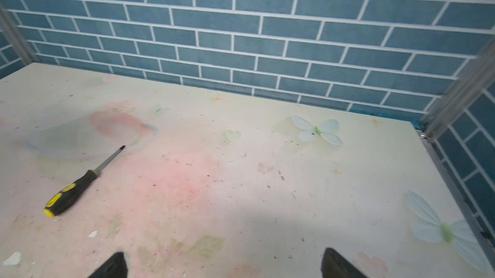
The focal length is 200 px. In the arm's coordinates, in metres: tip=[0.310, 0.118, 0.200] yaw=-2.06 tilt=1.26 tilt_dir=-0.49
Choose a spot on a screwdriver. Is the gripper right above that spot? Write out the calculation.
Screwdriver: at (64, 199)
Going straight down, the gripper lands: below the image
Gap right in the image: about -0.237 m
Gap up in the image: about 0.132 m
Image right, in the arm's axes = (cos(yaw), sin(yaw)) = (cos(-2.06), sin(-2.06)) = (-0.470, -0.883)
Image up, in the arm's axes = (-sin(yaw), cos(yaw)) = (0.883, -0.470)
Move = gap right * image right + gap up * image up = -0.237 * (-0.470, -0.883) + 0.132 * (0.883, -0.470) = (0.228, 0.147) m
Goal = tip + move = (0.310, 0.118) + (0.228, 0.147) = (0.538, 0.265) m
Distance to move = sqrt(0.228^2 + 0.147^2) = 0.271 m
Lined up (within 0.02 m)? 0.271 >= 0.02, so no
